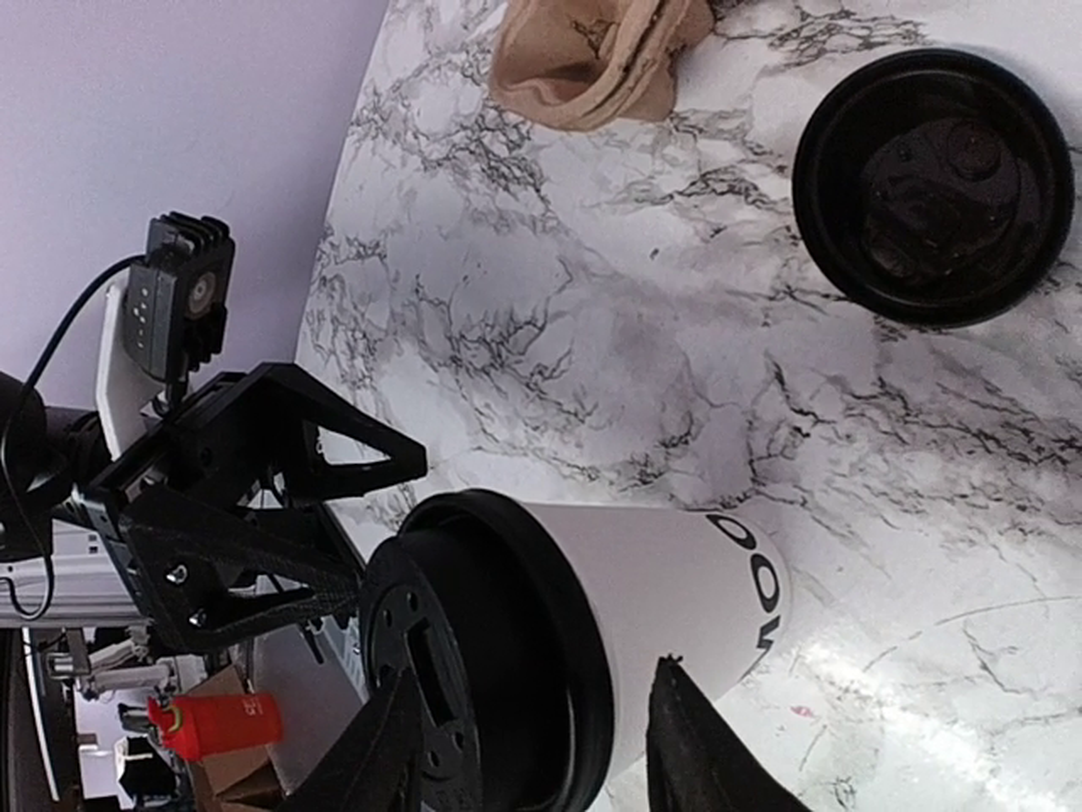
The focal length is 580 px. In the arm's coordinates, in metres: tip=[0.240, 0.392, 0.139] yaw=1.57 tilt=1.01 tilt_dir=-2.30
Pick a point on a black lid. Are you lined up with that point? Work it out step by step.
Black lid: at (934, 173)
Where the gripper would land, going straight down: (561, 688)
Gap right in the image ≈ 0.059 m
Gap up in the image ≈ 0.129 m
Image right, in the arm's axes = (cos(yaw), sin(yaw)) = (cos(1.57), sin(1.57)) = (0.001, 1.000)
Image up, in the arm's axes = (-sin(yaw), cos(yaw)) = (-1.000, 0.001)
Move = gap right * image right + gap up * image up = 0.059 * (0.001, 1.000) + 0.129 * (-1.000, 0.001) = (-0.129, 0.059) m
Goal = tip + move = (0.240, 0.392) + (-0.129, 0.059) = (0.111, 0.451) m
Distance to move = sqrt((-0.129)^2 + 0.059^2) = 0.142 m
Lined up (within 0.02 m)? 0.142 >= 0.02, so no
